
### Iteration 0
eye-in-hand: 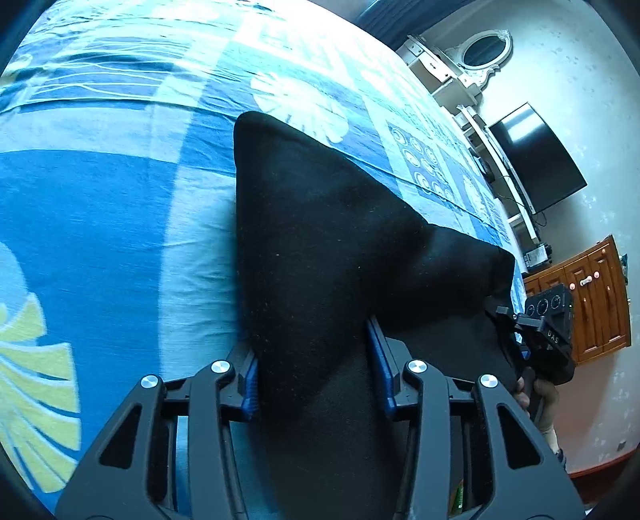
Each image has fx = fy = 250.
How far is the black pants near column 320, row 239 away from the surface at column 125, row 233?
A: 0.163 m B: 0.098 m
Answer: B

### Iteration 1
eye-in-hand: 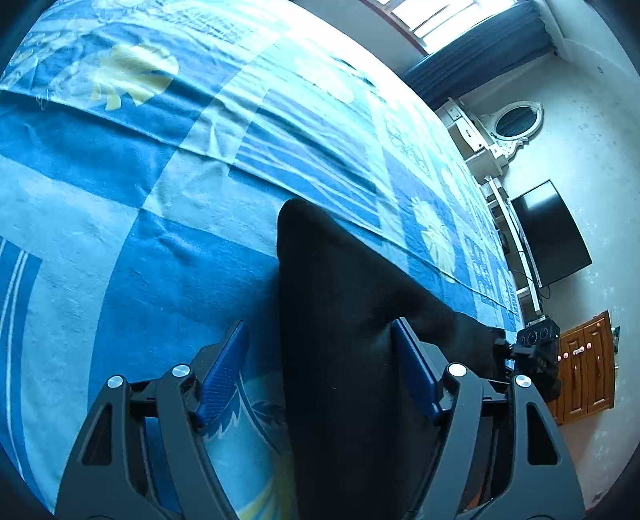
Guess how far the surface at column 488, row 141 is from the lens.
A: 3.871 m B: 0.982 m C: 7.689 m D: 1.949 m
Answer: D
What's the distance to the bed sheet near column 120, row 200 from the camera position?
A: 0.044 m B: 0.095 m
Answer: B
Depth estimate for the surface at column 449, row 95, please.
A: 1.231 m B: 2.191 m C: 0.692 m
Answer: B
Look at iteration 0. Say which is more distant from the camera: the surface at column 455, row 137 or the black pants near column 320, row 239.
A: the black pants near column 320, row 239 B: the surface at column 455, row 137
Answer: B
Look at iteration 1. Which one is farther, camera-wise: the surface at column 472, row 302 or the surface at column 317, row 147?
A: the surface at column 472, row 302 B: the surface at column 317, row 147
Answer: A
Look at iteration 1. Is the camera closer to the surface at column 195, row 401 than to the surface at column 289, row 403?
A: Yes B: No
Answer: A
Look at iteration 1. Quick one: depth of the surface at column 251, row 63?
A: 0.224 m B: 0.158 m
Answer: A
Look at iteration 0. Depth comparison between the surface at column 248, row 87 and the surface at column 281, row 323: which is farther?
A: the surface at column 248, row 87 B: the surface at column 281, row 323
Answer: A
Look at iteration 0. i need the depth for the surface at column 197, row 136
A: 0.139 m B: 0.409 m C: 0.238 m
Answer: A
